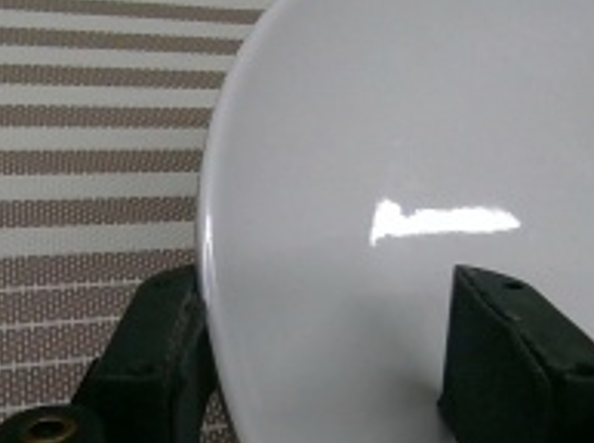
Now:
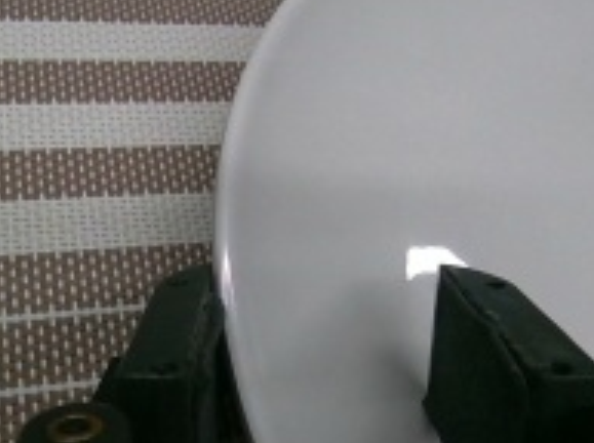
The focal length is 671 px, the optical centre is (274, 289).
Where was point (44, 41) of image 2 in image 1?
[21, 138]
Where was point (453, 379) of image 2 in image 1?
on the gripper
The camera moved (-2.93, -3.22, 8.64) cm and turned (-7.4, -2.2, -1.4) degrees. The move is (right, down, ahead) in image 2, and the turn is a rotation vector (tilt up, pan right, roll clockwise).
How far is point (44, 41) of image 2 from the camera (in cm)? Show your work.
Match in image 1: (21, 138)
Lens distortion: small
With the camera's turn undone = (21, 138) rotated by (7.4, 2.2, 1.4) degrees = (46, 40)
Parallax in x = 46 - 44 = 2 px, too small to triangulate
Depth ≈ 13.9 cm
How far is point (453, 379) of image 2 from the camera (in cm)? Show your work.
Match in image 1: it moves with the camera, so can't triangulate
Depth ≈ 9.1 cm
